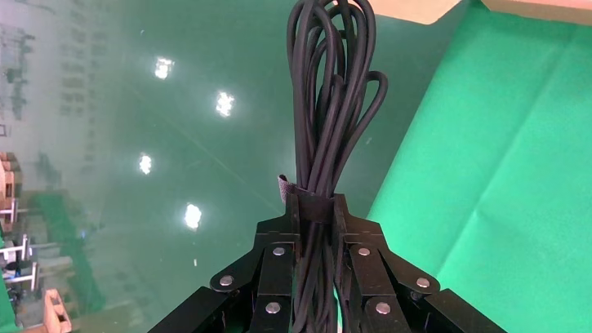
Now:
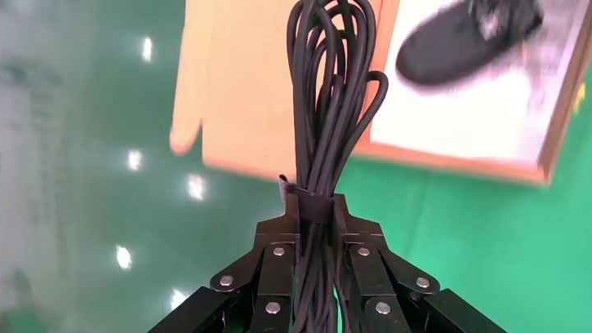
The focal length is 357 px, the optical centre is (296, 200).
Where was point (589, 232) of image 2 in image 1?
out of view
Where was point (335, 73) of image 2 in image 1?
moved
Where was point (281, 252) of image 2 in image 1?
on the gripper
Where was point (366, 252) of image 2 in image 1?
on the gripper
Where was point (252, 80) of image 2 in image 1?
out of view
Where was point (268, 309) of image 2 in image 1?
on the gripper
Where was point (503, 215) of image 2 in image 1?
out of view
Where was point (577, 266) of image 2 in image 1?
out of view
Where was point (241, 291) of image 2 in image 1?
on the gripper
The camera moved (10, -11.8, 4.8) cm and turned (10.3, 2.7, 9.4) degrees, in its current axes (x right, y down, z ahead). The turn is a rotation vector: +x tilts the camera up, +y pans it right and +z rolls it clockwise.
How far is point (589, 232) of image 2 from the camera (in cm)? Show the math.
In image 1: out of view, so can't triangulate
Depth ≈ 25.0 cm
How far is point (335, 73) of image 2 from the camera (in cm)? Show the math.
In image 1: it moved, so can't triangulate
Depth ≈ 15.2 cm
